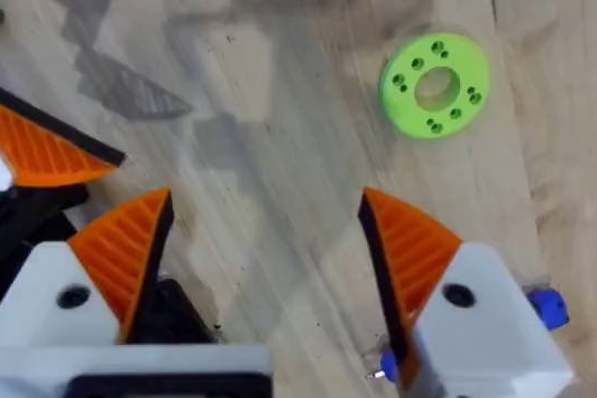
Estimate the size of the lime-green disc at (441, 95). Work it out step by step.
True size ~ 8.7 cm
Edge pixels: (410, 42), (461, 127)
Size in pixels = sqrt((461 - 410)**2 + (127 - 42)**2) = 99 px
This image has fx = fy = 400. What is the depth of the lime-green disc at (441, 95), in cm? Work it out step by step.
Distance = focal length * true size / size in pixels = 400 * 8.7 / 99 = 35.2 cm
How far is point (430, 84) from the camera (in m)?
0.35
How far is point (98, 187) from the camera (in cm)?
41.6
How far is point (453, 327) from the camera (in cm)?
11.0
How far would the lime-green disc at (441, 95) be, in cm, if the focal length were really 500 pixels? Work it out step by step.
Distance = focal length * true size / size in pixels = 500 * 8.7 / 99 = 43.9 cm
